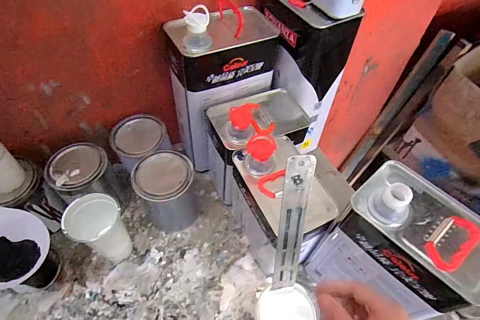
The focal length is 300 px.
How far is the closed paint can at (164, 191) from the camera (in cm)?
56.9
